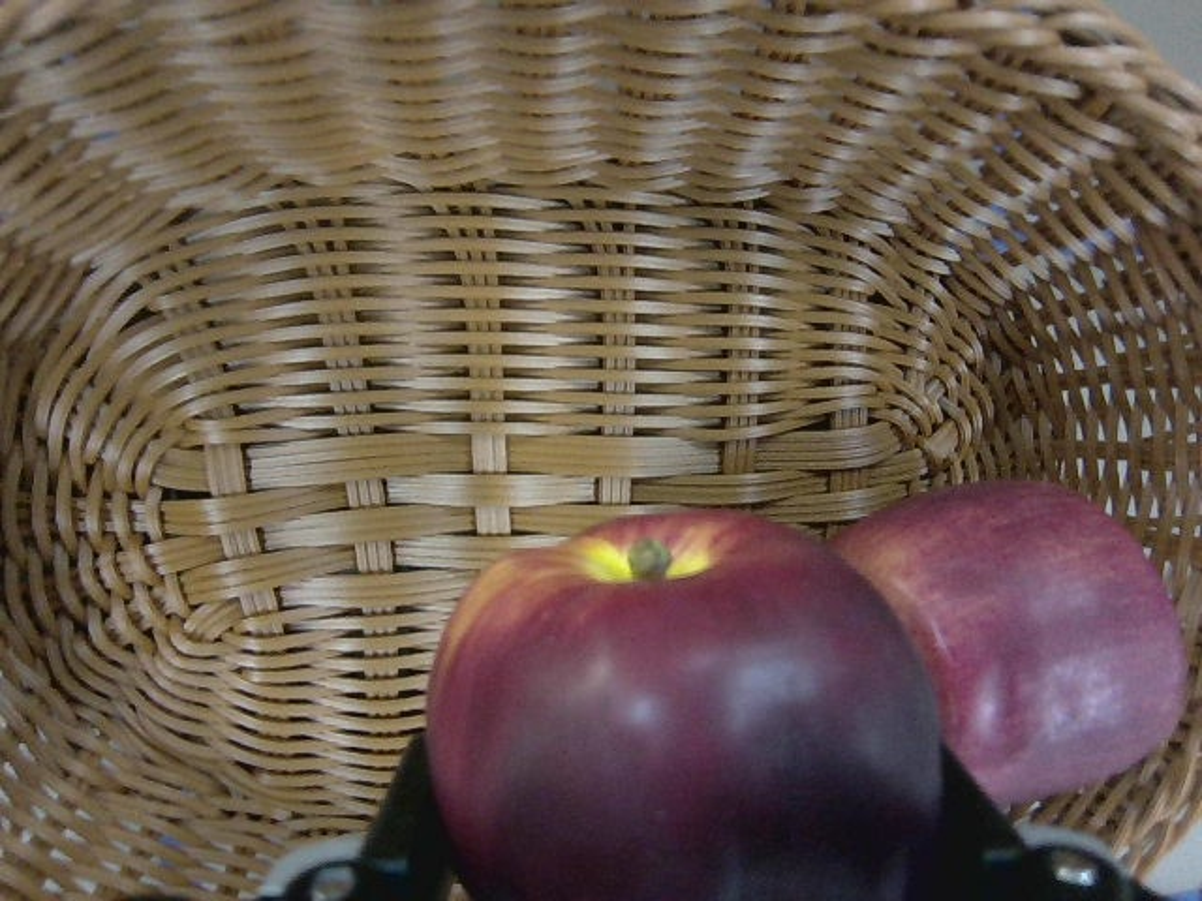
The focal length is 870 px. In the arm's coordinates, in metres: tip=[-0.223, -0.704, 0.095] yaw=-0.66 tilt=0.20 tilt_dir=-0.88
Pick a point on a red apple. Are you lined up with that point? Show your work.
Red apple: pixel (682, 708)
Spot straight below the gripper: (592, 625)
Offset right in the picture ≈ -0.010 m, after correcting for the viewing angle (in raw pixels, the point is right of the landing spot)
Offset up in the picture ≈ 0.030 m, after correcting for the viewing angle (in raw pixels, the point is below the landing spot)
Picture right, in the arm's axes = (cos(yaw), sin(yaw)) = (cos(-0.66), sin(-0.66)) = (0.790, -0.613)
Picture up, in the arm's axes = (-sin(yaw), cos(yaw)) = (0.613, 0.790)
Move = offset right × picture right + offset up × picture up = -0.010 × (0.790, -0.613) + 0.030 × (0.613, 0.790) = (0.010, 0.030) m
New position = tip + move = (-0.223, -0.704) + (0.010, 0.030) = (-0.213, -0.674) m
Distance to move = √(0.010² + 0.030²) = 0.032 m
Lined up (within 0.02 m)? 0.032 ≥ 0.02, so no
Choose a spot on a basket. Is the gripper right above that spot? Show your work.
Basket: pixel (389, 295)
Spot straight below the gripper: (592, 625)
Offset right in the picture ≈ -0.049 m
Offset up in the picture ≈ 0.090 m
Picture right, in the arm's axes = (cos(yaw), sin(yaw)) = (cos(-0.66), sin(-0.66)) = (0.790, -0.613)
Picture up, in the arm's axes = (-sin(yaw), cos(yaw)) = (0.613, 0.790)
Move = offset right × picture right + offset up × picture up = -0.049 × (0.790, -0.613) + 0.090 × (0.613, 0.790) = (0.016, 0.101) m
New position = tip + move = (-0.223, -0.704) + (0.016, 0.101) = (-0.207, -0.603) m
Distance to move = √(0.016² + 0.101²) = 0.102 m
Lined up (within 0.02 m)? 0.102 ≥ 0.02, so no
